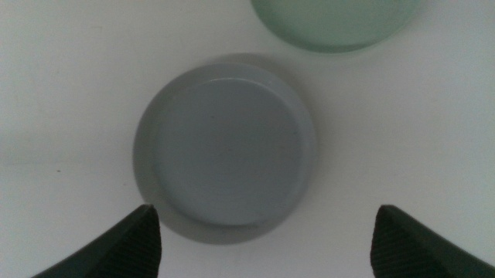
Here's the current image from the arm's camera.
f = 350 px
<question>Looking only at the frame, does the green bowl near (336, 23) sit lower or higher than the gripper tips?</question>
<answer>Higher</answer>
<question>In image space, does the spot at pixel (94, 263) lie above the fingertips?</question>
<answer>No</answer>
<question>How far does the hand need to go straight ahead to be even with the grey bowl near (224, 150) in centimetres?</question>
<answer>About 23.2cm</answer>
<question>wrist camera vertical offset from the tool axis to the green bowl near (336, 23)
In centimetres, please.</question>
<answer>5.6cm up</answer>
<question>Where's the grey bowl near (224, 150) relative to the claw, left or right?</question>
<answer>Left</answer>
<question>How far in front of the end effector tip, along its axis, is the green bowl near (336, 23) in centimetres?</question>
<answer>About 29.5cm</answer>
